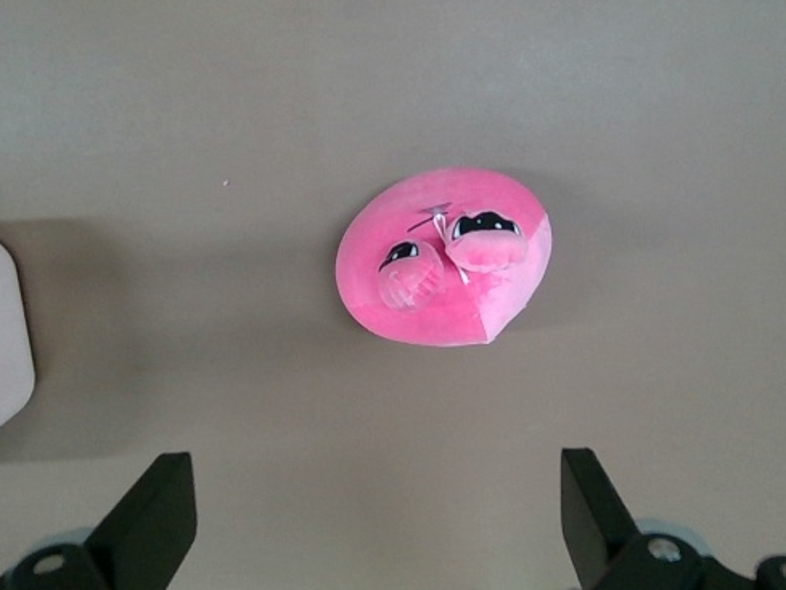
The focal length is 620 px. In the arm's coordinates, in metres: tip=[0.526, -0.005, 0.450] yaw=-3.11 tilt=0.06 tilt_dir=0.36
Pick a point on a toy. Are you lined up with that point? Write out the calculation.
Toy: pixel (442, 258)
Going straight down, the gripper lands at: (421, 272)
Offset right in the picture ≈ 0.014 m
Offset up in the picture ≈ 0.004 m
Picture right, in the arm's axes = (cos(yaw), sin(yaw)) = (cos(-3.11), sin(-3.11)) = (-1.000, -0.032)
Picture up, in the arm's axes = (-sin(yaw), cos(yaw)) = (0.032, -1.000)
Move = offset right × picture right + offset up × picture up = 0.014 × (-1.000, -0.032) + 0.004 × (0.032, -1.000) = (-0.014, -0.004) m
New position = tip + move = (0.526, -0.005) + (-0.014, -0.004) = (0.512, -0.009) m
Distance to move = √((-0.014)² + (-0.004)²) = 0.015 m
Lined up (within 0.02 m)? 0.015 < 0.02, so yes
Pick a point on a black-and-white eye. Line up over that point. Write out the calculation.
Black-and-white eye: pixel (489, 221)
Going straight down, the gripper lands at: (421, 272)
Offset right in the picture ≈ 0.048 m
Offset up in the picture ≈ 0.030 m
Picture right, in the arm's axes = (cos(yaw), sin(yaw)) = (cos(-3.11), sin(-3.11)) = (-1.000, -0.032)
Picture up, in the arm's axes = (-sin(yaw), cos(yaw)) = (0.032, -1.000)
Move = offset right × picture right + offset up × picture up = 0.048 × (-1.000, -0.032) + 0.030 × (0.032, -1.000) = (-0.047, -0.032) m
New position = tip + move = (0.526, -0.005) + (-0.047, -0.032) = (0.479, -0.037) m
Distance to move = √((-0.047)² + (-0.032)²) = 0.057 m
Lined up already (within 0.02 m)? 0.057 ≥ 0.02, so no
